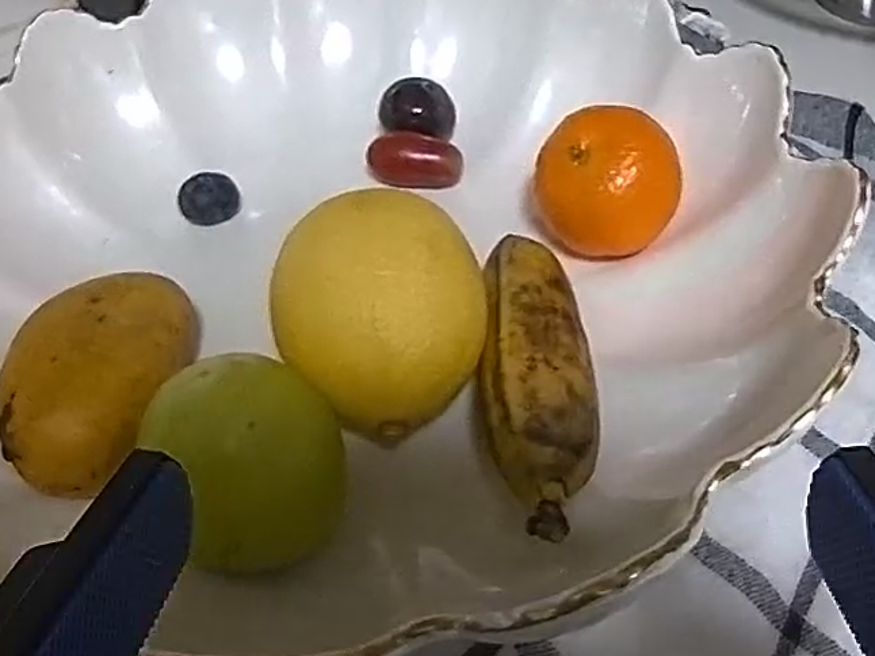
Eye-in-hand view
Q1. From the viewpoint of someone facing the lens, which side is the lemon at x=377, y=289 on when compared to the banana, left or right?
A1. Right

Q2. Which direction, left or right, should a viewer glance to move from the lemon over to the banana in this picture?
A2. Right

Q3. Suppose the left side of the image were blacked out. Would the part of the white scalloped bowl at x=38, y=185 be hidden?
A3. Yes

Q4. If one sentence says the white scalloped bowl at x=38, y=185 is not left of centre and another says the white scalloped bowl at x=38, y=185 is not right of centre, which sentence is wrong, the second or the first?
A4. The first

